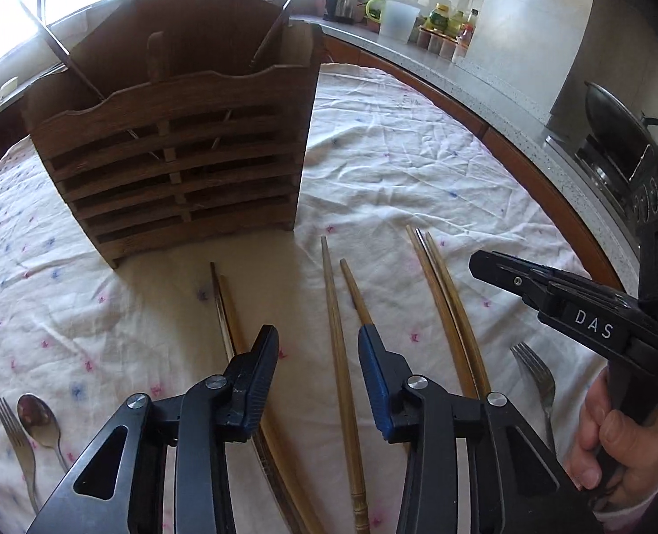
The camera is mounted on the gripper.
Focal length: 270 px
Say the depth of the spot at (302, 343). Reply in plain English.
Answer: In this image, the depth of the spot at (302, 343) is roughly 15 centimeters.
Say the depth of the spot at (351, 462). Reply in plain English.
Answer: In this image, the depth of the spot at (351, 462) is roughly 12 centimeters.
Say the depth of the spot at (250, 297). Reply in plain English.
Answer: In this image, the depth of the spot at (250, 297) is roughly 16 centimeters.
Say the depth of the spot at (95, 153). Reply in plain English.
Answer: In this image, the depth of the spot at (95, 153) is roughly 9 centimeters.
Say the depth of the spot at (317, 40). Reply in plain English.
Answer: In this image, the depth of the spot at (317, 40) is roughly 9 centimeters.
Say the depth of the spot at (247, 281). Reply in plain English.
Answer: In this image, the depth of the spot at (247, 281) is roughly 16 centimeters.
